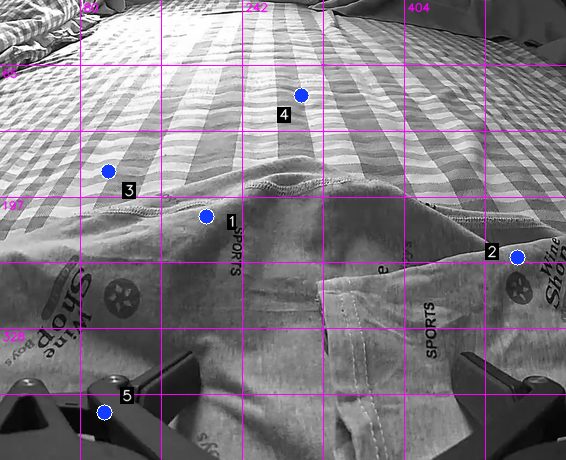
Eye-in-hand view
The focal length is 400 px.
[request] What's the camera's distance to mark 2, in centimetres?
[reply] 17.2
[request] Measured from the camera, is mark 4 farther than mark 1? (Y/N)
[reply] Y
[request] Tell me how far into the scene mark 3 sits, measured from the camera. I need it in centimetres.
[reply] 28.0
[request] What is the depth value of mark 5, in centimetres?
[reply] 7.6
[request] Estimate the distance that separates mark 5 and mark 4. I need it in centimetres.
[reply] 37.1
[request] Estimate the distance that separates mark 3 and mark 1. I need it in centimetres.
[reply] 13.9
